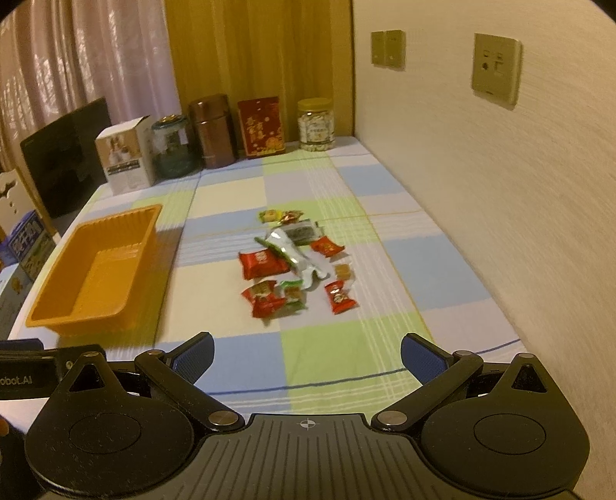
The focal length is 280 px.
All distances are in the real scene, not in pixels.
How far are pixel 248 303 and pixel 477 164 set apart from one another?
0.374 meters

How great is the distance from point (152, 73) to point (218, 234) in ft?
4.637

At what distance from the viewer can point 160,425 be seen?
50 mm

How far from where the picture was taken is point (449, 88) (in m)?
0.340

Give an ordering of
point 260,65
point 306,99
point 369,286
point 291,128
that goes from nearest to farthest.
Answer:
point 369,286
point 260,65
point 306,99
point 291,128

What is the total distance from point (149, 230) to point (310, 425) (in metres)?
0.457

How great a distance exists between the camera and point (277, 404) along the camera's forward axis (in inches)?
10.75

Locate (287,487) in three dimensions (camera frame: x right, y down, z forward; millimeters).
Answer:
(-3, 38, 38)

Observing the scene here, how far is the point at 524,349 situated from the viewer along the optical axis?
0.917ft

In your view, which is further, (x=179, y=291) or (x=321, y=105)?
(x=321, y=105)

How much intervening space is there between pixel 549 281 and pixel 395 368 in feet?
0.680

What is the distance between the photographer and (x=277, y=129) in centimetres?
69.8

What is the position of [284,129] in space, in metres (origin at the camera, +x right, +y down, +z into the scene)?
(-0.068, -0.410, 0.787)

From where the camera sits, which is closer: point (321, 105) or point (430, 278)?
point (430, 278)

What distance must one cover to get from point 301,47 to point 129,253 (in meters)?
0.679

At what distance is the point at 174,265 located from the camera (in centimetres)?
44.8

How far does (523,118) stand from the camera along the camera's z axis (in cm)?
22.4

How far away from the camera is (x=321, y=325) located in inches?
13.56

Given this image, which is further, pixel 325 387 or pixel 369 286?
pixel 369 286

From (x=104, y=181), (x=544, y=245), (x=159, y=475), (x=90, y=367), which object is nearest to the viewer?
(x=159, y=475)

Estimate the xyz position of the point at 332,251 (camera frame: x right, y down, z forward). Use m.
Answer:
(0.037, -0.022, 0.421)

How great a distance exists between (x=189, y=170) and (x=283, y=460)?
2.643ft

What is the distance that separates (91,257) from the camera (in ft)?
1.542
